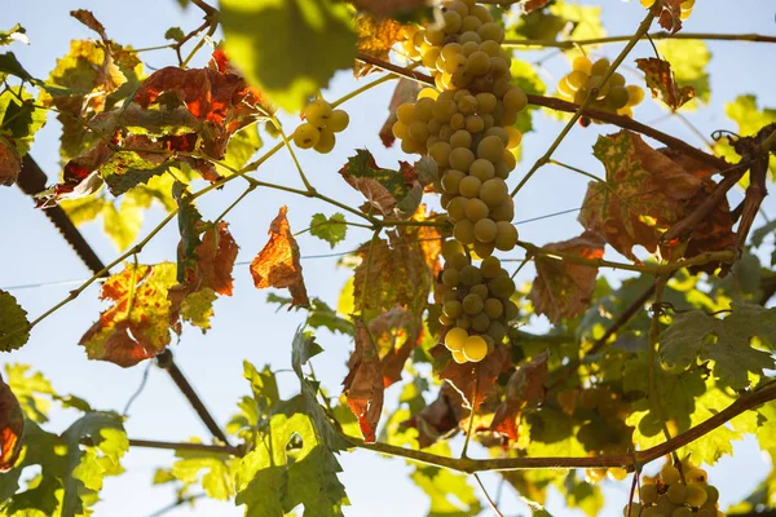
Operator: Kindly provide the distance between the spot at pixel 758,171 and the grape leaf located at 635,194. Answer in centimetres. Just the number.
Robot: 8.5
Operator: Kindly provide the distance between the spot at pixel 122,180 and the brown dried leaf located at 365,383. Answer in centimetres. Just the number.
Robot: 19.3
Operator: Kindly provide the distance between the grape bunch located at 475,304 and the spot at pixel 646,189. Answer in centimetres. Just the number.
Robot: 17.9
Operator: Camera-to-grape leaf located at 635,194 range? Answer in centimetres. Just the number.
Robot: 82.9
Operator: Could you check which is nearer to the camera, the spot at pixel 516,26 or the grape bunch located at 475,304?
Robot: grape bunch located at 475,304
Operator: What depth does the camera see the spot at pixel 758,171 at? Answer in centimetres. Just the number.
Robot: 82.5
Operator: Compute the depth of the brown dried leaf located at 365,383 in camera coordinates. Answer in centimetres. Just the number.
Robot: 74.7
